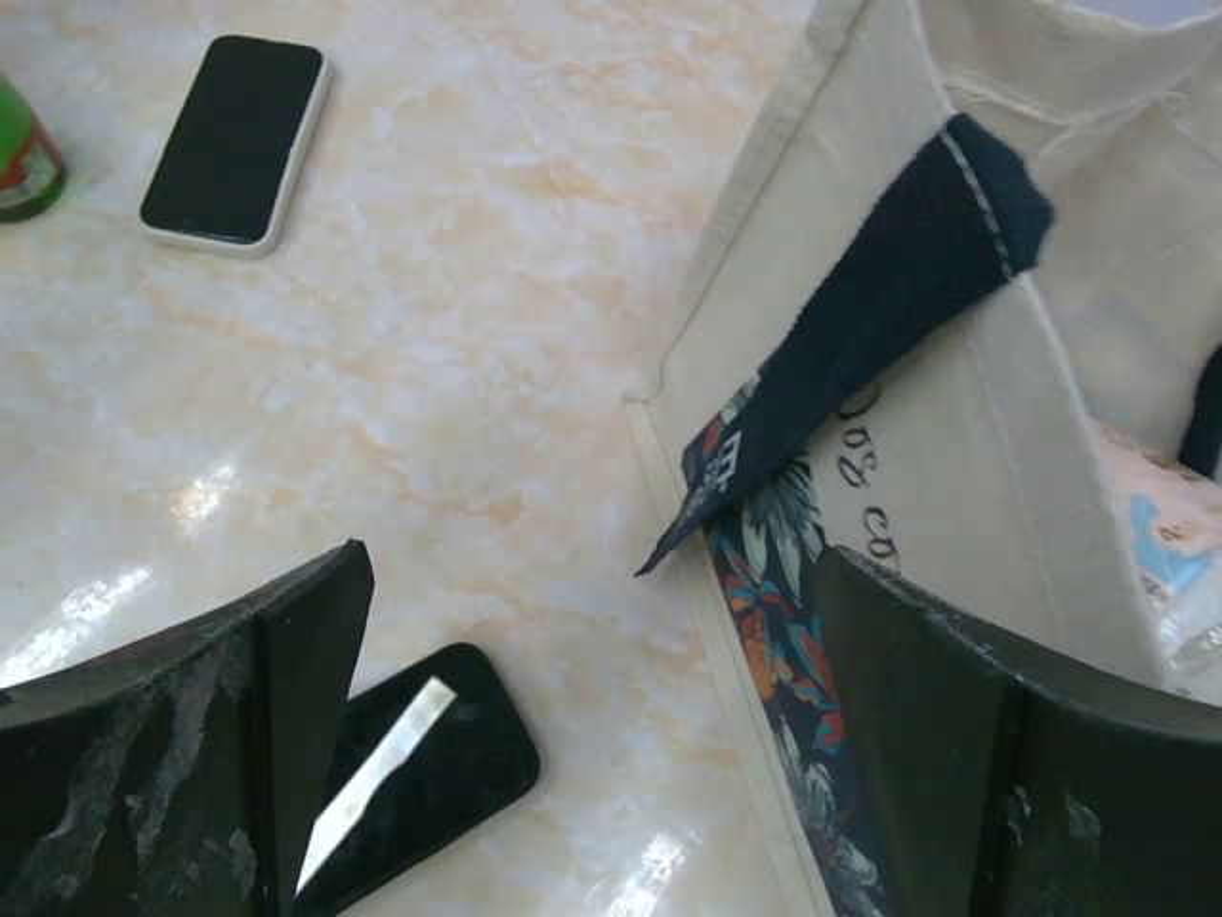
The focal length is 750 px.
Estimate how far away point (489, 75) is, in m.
0.477
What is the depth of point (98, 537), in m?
0.358
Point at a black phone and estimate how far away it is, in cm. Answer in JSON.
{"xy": [222, 182], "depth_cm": 41.7}
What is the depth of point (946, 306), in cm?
15.7
